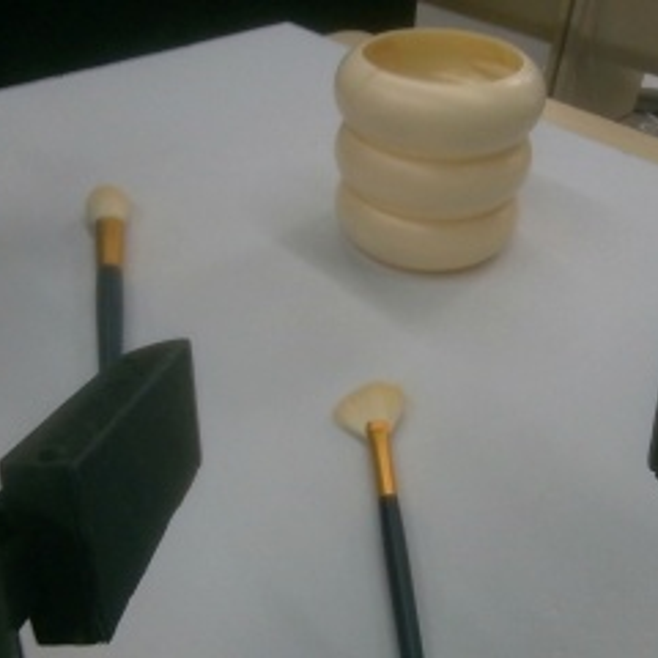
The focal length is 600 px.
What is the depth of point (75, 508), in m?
0.064
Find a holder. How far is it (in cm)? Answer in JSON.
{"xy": [440, 149], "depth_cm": 26.6}
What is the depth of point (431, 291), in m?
0.308
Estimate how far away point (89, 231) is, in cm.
33.6
